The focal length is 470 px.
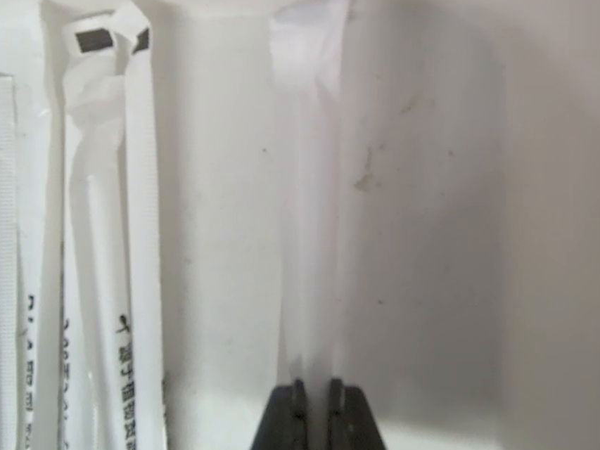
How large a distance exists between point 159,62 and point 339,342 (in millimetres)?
79

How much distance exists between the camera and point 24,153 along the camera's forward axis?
127 mm

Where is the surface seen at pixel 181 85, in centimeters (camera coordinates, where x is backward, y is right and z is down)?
(-11.6, -3.0, -3.3)

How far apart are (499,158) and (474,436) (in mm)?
61

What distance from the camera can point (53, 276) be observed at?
131 millimetres

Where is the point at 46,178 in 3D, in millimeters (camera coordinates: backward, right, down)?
(-125, -66, -12)

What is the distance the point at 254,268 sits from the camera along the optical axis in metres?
0.120

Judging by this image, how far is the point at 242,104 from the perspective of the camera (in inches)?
4.46

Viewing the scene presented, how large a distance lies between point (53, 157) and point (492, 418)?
0.409ft

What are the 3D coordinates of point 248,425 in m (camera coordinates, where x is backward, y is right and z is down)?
(-0.129, -0.013, 0.046)

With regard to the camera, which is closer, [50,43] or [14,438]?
[50,43]

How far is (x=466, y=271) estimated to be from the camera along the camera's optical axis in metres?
0.111

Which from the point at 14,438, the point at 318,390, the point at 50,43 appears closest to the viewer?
the point at 318,390

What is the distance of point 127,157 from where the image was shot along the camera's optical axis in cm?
12.2

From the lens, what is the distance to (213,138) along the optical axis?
116 millimetres

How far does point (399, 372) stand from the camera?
0.118m

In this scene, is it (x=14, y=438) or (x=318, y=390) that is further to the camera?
(x=14, y=438)

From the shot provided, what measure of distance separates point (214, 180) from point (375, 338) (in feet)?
0.174

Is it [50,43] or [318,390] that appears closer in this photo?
[318,390]

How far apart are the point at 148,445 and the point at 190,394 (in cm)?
1.8

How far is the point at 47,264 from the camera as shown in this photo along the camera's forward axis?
0.129m

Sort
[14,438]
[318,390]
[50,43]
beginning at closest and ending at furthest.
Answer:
[318,390] → [50,43] → [14,438]

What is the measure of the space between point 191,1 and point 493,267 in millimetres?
93
